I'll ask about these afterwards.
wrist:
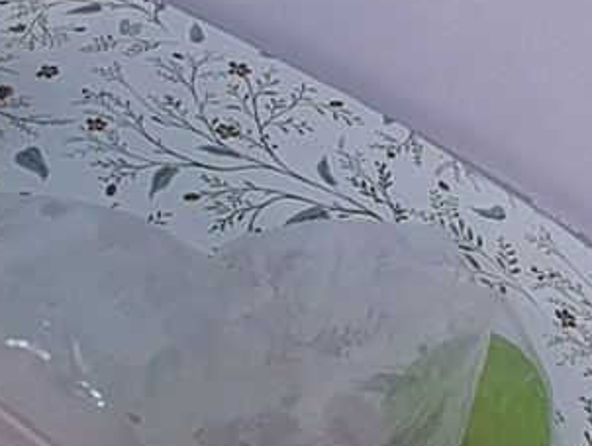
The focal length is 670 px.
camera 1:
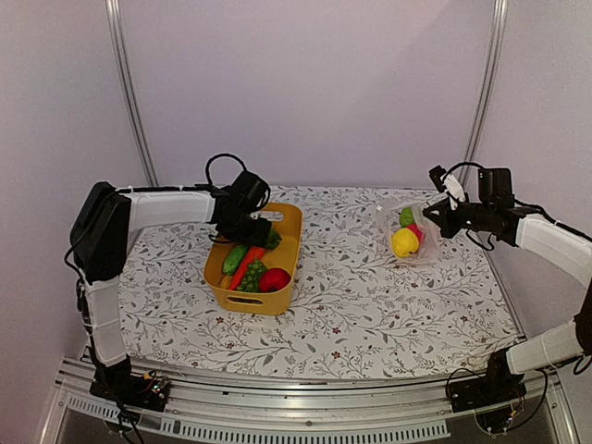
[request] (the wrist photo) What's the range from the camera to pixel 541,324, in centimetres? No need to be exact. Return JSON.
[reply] {"estimate_cm": 40}
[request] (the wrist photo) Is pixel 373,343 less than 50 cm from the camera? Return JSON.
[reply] {"estimate": true}
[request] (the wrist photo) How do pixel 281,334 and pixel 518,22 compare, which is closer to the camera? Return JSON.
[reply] {"estimate": "pixel 281,334"}
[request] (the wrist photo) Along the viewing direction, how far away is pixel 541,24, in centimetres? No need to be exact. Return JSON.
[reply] {"estimate_cm": 42}
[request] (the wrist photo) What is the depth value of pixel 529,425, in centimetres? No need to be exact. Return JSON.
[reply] {"estimate_cm": 29}
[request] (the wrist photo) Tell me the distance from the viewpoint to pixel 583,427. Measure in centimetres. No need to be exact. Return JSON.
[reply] {"estimate_cm": 36}
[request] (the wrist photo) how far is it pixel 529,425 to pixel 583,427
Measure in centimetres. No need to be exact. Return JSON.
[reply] {"estimate_cm": 10}
